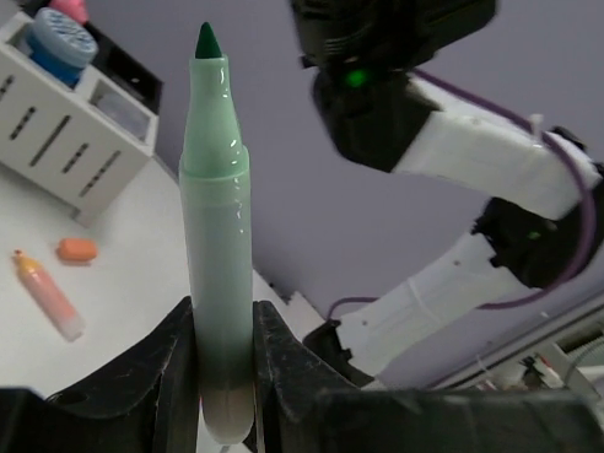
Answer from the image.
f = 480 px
ok so the blue-lidded jar and the mint marker at 214,161, which one is further away from the camera in this shot
1) the blue-lidded jar 2) the mint marker
1)
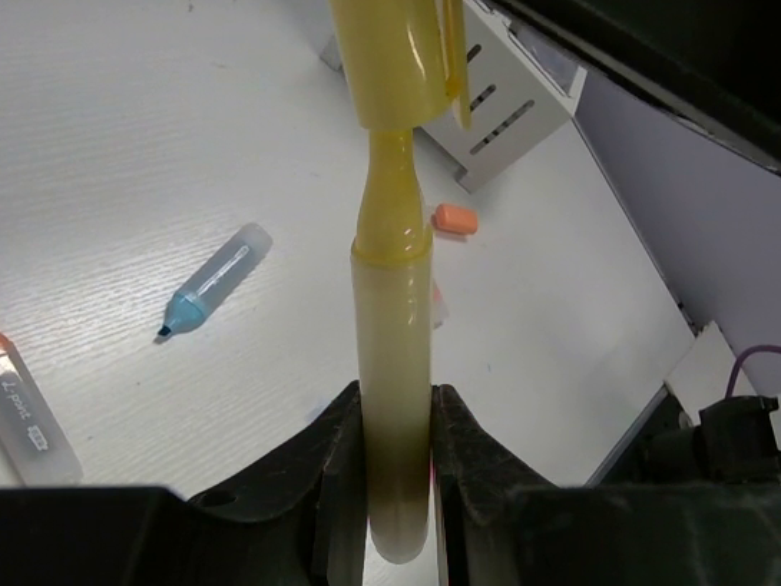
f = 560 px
ok so the orange capsule at 453,217 and the blue pen, which one is further away from the camera in this shot
1) the orange capsule 2) the blue pen
1)
